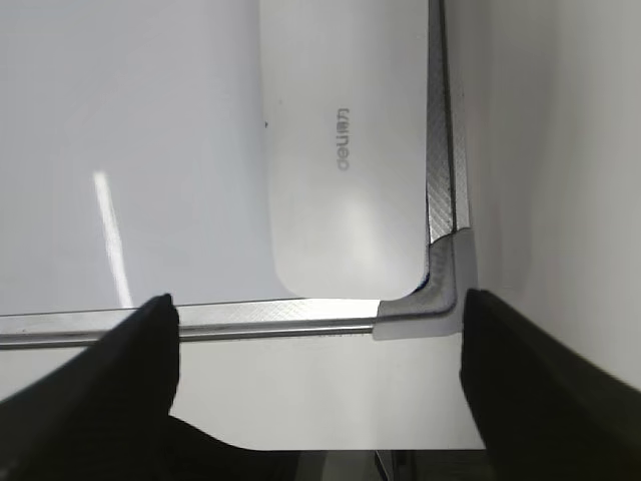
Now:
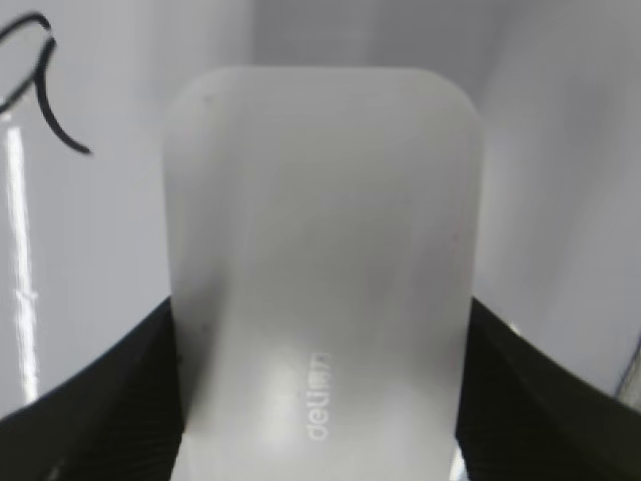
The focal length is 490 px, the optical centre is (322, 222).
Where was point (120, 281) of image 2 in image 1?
out of view
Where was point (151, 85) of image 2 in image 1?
out of view
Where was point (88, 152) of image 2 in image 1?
out of view
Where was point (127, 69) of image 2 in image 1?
out of view
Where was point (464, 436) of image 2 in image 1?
on the gripper
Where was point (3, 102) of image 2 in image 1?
out of view
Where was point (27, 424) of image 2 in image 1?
on the gripper
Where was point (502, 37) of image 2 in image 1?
out of view
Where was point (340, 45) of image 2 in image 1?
out of view
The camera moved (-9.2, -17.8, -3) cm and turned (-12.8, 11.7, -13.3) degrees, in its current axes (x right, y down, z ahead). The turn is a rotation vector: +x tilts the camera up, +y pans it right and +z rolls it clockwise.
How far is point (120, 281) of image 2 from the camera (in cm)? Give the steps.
Match in image 1: out of view, so can't triangulate
Estimated depth ≈ 20.8 cm
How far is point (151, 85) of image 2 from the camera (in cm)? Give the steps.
Match in image 1: out of view, so can't triangulate
Estimated depth ≈ 17.4 cm
